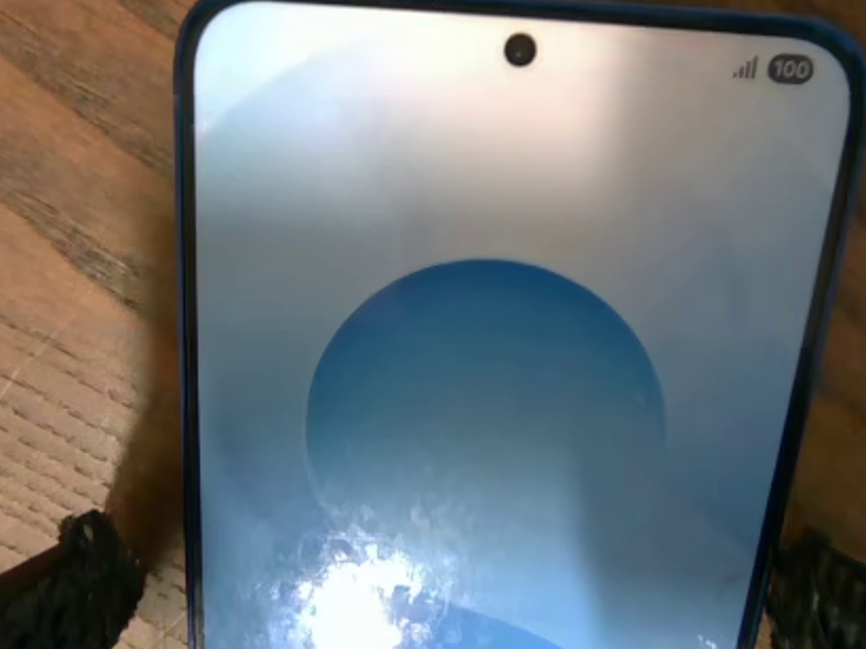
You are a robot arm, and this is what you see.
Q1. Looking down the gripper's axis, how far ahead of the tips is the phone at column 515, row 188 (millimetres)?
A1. 7

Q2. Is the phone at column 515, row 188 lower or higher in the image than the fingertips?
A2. higher

